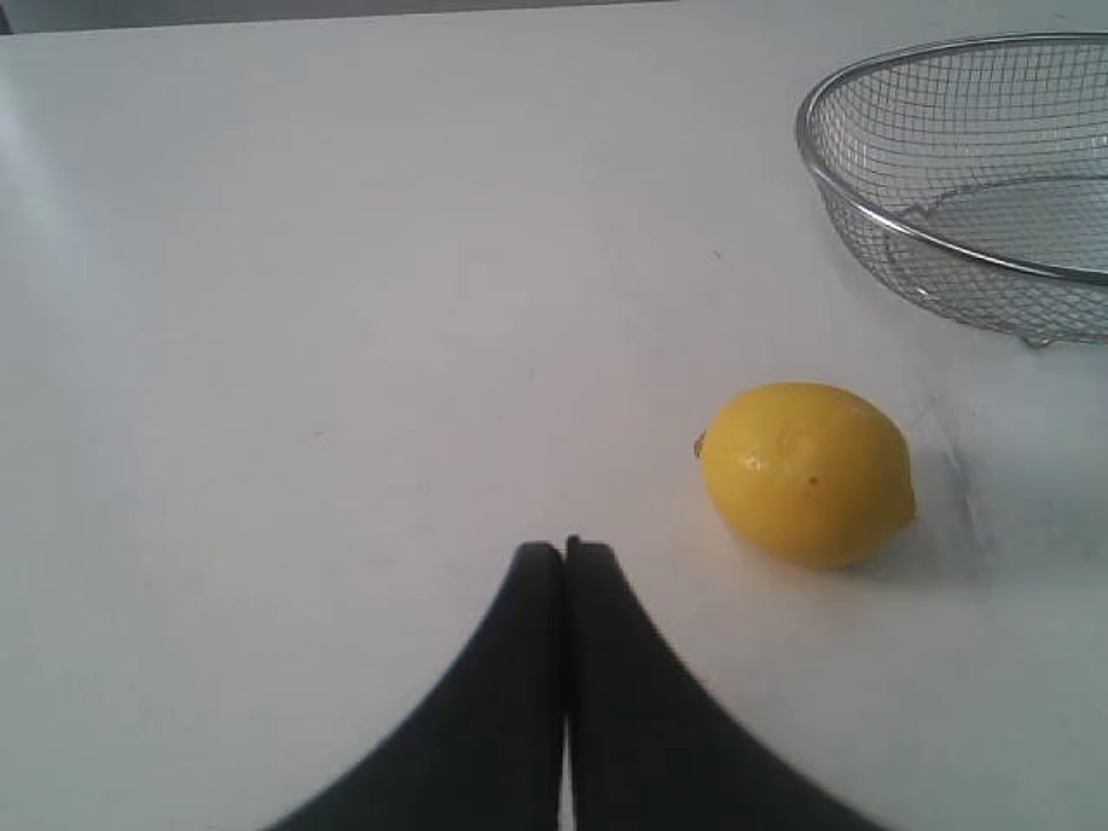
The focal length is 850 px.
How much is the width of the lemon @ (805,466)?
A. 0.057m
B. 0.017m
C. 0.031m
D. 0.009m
A. 0.057m
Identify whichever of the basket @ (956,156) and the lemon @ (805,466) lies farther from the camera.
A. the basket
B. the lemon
A. the basket
